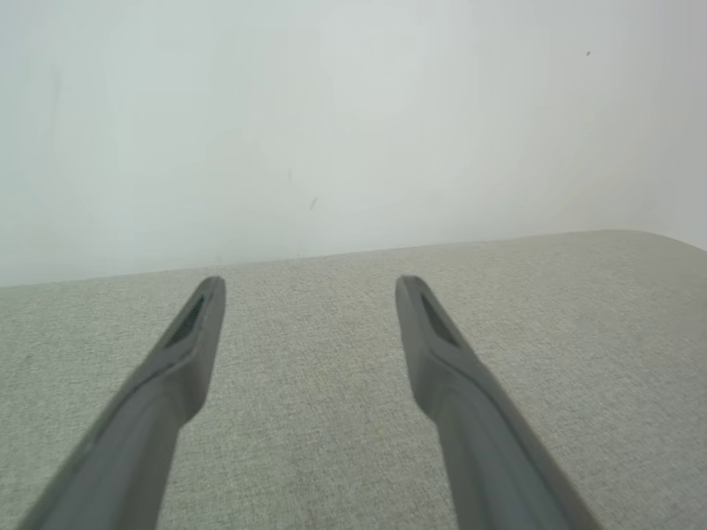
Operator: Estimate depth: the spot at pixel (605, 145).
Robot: Estimated at 0.574 m.
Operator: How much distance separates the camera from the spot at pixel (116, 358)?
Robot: About 0.222 m from the camera.
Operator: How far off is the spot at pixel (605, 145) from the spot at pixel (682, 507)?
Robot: Straight line: 0.488 m.
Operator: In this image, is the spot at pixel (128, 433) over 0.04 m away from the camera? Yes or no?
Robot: yes
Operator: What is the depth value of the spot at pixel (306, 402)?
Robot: About 0.215 m.
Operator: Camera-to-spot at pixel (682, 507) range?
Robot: Its depth is about 0.198 m.
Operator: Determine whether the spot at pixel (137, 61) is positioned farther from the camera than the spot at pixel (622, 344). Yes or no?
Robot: yes
